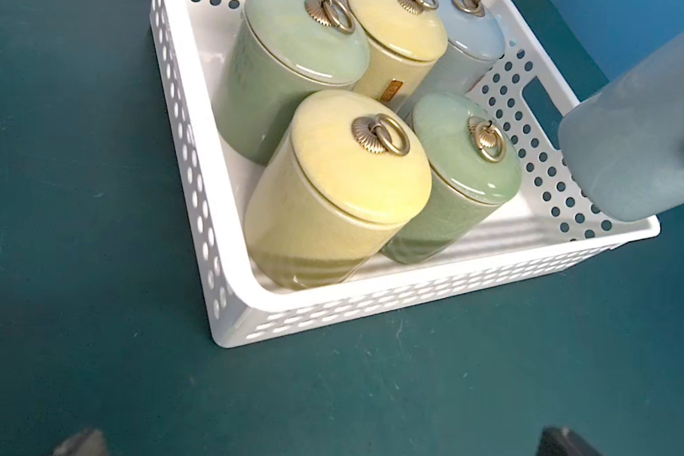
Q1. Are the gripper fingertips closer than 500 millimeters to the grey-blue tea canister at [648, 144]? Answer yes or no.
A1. Yes.

